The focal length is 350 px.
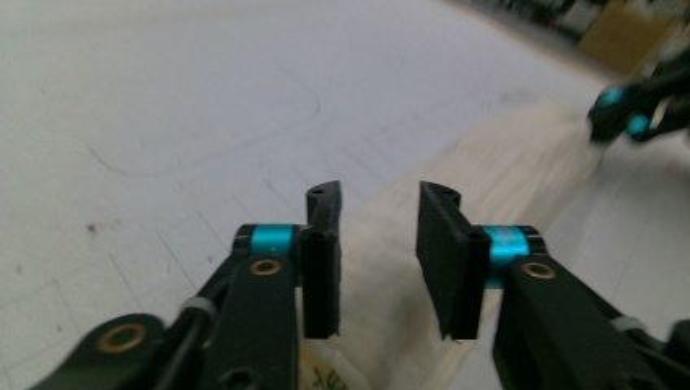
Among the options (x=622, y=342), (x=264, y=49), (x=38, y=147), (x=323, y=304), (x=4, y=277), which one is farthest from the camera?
(x=264, y=49)

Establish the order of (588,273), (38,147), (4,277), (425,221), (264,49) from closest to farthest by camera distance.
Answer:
(425,221), (4,277), (38,147), (588,273), (264,49)

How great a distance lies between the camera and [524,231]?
0.081 metres

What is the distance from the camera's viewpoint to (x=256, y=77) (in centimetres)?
26.3

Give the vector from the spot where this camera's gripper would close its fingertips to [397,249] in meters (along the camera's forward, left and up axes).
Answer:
(0.058, -0.016, -0.019)

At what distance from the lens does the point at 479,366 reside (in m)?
0.149

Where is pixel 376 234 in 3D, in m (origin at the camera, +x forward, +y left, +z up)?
(0.177, -0.016, -0.020)

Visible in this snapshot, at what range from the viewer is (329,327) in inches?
3.11

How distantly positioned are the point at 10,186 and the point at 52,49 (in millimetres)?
126

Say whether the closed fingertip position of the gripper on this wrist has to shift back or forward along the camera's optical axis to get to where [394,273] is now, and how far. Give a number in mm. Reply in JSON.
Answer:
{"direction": "forward", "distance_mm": 47}

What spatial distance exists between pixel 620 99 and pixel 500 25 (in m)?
2.899

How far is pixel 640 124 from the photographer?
0.245m

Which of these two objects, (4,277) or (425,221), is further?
(4,277)

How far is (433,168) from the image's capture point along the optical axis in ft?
0.750

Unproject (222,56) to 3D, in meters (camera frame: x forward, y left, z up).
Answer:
(0.274, 0.096, 0.108)

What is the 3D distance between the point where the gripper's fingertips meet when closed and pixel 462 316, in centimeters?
4.4

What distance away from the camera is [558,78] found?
0.401 meters

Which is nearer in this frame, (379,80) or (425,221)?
(425,221)

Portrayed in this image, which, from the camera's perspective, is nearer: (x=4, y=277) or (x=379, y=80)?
(x=4, y=277)

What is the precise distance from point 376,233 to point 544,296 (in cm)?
11.9

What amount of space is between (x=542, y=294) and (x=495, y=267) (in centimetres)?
1.6

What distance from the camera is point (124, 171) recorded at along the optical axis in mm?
178

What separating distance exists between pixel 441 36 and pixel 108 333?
1.427 feet

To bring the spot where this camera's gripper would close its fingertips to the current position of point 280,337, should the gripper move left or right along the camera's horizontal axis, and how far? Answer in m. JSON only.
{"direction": "left", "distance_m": 0.019}

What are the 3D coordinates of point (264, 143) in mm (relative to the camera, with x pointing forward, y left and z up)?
(215, 49, 31)

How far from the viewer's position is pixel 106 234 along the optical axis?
15.3 centimetres

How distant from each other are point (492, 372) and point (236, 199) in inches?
5.64
